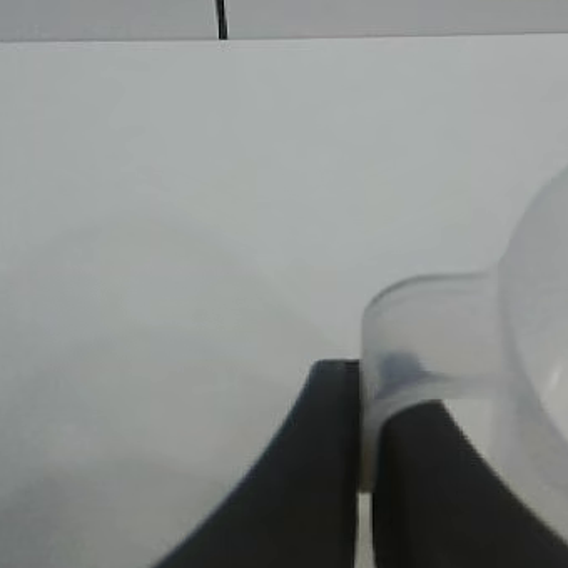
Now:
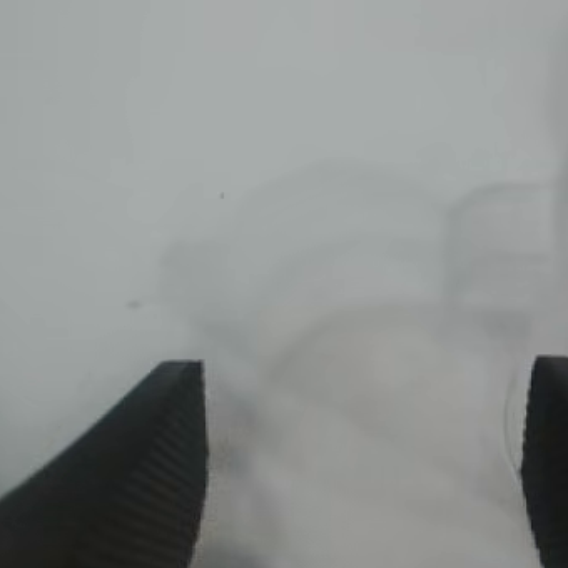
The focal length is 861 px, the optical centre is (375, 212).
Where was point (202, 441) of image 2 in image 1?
on the gripper
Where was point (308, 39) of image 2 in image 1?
[441, 234]
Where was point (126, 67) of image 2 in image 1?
[268, 246]
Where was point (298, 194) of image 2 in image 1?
hidden
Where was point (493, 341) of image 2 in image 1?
out of view
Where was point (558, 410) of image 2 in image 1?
on the gripper
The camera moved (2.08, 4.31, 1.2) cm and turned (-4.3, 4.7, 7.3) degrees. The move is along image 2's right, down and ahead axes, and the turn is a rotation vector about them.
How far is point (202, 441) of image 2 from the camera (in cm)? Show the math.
Same point in image 1: it moves with the camera, so can't triangulate
Estimated depth ≈ 12.0 cm
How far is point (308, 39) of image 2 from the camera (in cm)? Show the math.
Same point in image 1: (441, 234)
Lens distortion: small
Without the rotation = (441, 234) rotated by (4.3, -4.7, -7.3) degrees = (369, 165)
Disparity in y = 165 - 39 = 126 px
Pixels from centre = 165 - 212 = -47 px
Depth = (focal length · move down - pixels from centre · move ahead) / disparity = (861 · 4.31 - (-47) · 1.2) / 126 = (3710.91 - (-56.4)) / 126 = 3767.31 / 126 = 29.9 cm
